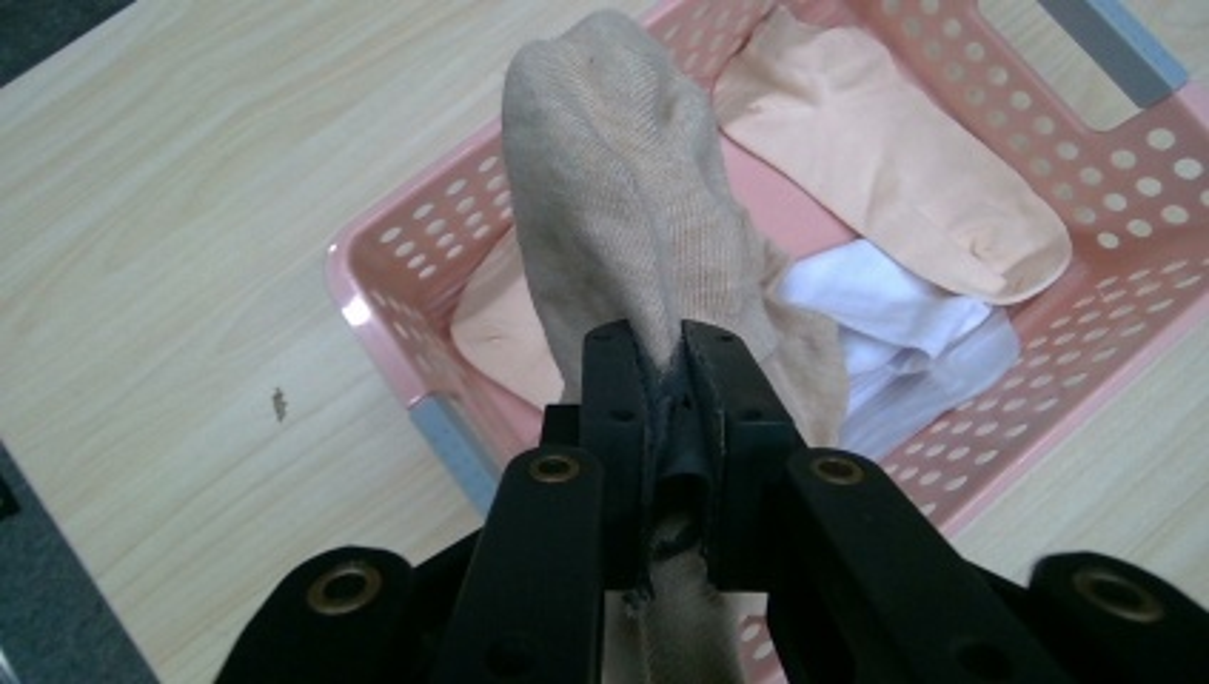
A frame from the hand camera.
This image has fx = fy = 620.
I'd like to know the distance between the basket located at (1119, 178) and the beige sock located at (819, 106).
13.0 cm
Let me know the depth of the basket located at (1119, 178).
26.2 cm
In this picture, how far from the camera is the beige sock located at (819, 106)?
30.7 cm
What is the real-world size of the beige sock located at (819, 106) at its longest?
18.2 cm
